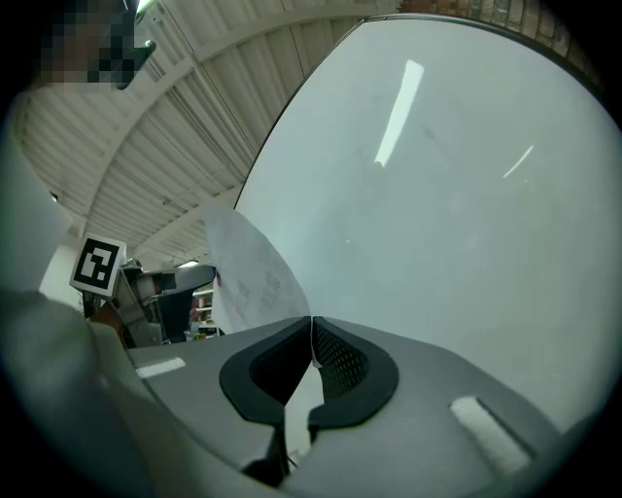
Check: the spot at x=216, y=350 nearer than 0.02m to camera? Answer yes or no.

no

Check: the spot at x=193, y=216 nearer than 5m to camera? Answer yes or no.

yes

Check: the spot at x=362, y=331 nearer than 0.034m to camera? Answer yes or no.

no

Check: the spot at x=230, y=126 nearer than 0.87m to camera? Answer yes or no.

no

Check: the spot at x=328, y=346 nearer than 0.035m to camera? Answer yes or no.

no

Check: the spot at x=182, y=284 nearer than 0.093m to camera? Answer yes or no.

no

